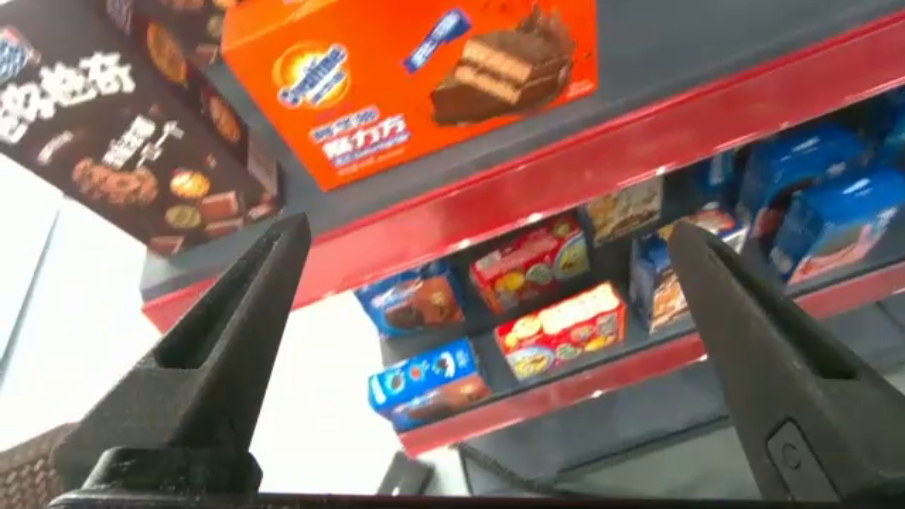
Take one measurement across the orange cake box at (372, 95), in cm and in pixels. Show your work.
Physical size: about 17.8 cm
Edges: (250, 95), (583, 95)
Size in pixels = 583 - 250 = 333 px
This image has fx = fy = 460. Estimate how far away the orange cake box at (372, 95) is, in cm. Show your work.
Distance = focal length * physical size / size in pixels = 460 * 17.8 / 333 = 24.6 cm
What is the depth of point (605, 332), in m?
0.562
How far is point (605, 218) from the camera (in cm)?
61.8
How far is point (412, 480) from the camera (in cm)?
103.5
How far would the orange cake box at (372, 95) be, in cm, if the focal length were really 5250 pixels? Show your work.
Distance = focal length * physical size / size in pixels = 5250 * 17.8 / 333 = 280.6 cm
